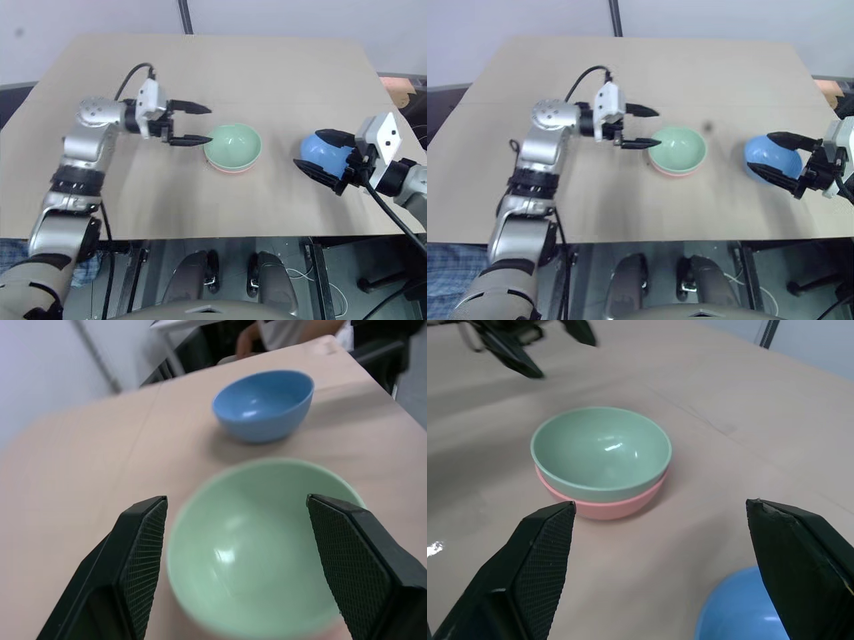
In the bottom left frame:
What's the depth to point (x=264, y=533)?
About 24.5 centimeters.
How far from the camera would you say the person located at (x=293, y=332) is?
About 91.2 centimeters.
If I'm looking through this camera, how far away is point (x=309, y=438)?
About 34.0 centimeters.
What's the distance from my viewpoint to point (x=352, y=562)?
About 7.1 centimeters.
